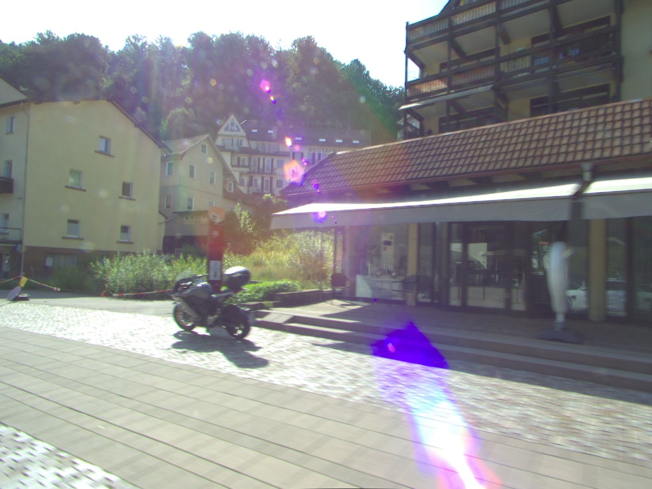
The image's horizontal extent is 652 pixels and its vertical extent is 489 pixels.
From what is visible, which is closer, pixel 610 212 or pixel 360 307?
pixel 610 212

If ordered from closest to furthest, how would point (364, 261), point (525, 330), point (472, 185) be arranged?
point (525, 330) → point (472, 185) → point (364, 261)

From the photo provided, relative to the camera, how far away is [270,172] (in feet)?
218

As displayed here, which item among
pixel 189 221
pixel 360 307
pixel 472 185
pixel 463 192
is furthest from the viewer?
pixel 189 221

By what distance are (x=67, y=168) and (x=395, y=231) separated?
29.4m

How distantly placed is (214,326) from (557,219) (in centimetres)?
624

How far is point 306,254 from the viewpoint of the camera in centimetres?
2013

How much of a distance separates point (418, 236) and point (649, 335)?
551 centimetres

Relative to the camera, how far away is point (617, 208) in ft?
18.3

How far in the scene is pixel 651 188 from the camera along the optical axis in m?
5.44

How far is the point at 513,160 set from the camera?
8.24 metres

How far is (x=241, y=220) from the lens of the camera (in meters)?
42.9

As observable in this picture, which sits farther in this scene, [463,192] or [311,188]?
[311,188]

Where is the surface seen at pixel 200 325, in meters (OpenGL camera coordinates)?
(-2.44, -1.52, -7.95)

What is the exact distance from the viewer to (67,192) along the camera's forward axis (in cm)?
3176

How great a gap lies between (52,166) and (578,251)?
113ft

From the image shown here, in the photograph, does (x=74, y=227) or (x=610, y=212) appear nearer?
(x=610, y=212)

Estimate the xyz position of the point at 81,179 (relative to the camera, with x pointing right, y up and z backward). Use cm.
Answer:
(-1923, 489, -3294)

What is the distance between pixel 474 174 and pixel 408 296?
380 cm

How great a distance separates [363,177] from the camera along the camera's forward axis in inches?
417

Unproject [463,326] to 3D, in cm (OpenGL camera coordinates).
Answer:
(265, -151, -753)

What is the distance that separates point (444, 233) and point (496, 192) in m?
3.95

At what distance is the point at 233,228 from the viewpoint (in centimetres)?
4419
